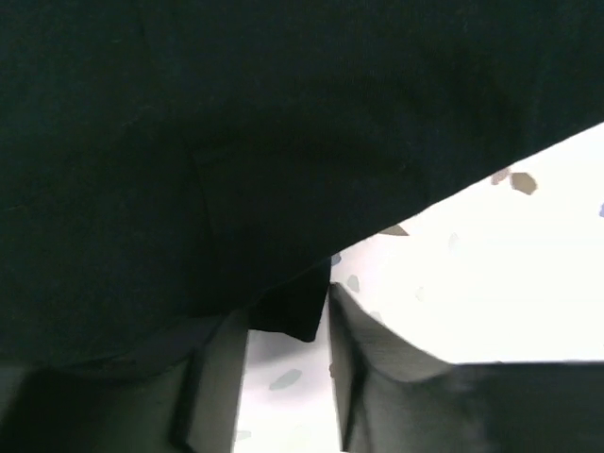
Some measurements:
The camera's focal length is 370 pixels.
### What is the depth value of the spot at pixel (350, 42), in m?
0.122 meters.

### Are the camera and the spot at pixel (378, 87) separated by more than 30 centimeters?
No.

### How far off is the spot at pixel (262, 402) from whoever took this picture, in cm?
17.2 centimeters.

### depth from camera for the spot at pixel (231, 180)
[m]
0.128 meters.

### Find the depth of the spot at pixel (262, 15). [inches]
4.7 inches.

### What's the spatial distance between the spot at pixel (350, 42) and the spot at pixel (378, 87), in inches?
0.7 inches.

